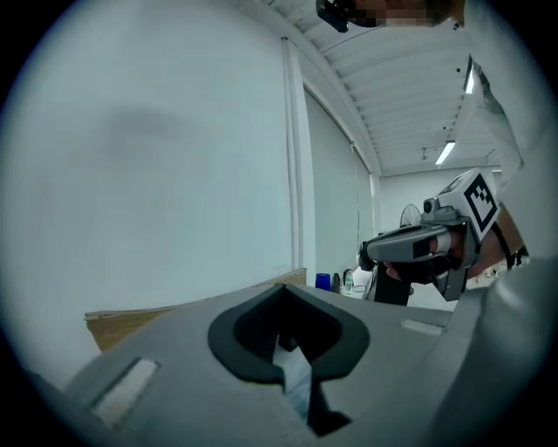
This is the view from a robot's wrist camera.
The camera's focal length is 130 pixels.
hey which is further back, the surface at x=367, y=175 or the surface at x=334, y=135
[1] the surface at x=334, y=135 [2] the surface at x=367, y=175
2
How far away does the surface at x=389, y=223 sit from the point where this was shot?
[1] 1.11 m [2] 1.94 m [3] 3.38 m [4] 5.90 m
3
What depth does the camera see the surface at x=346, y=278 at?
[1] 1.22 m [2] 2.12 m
1
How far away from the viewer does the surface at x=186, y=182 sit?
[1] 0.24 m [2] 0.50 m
1
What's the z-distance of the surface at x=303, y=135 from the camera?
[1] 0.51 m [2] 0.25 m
1
